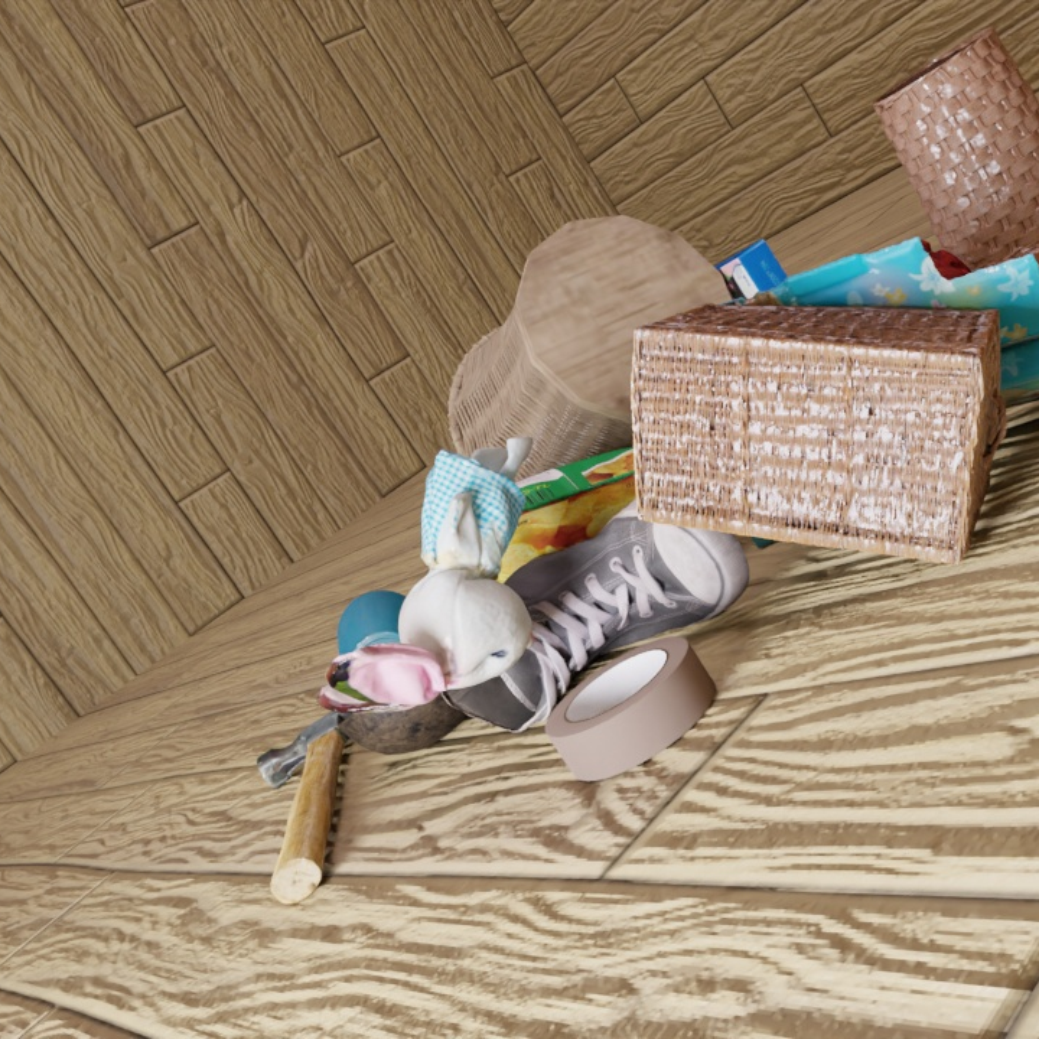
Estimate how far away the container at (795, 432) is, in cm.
74.2
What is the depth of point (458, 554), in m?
0.757
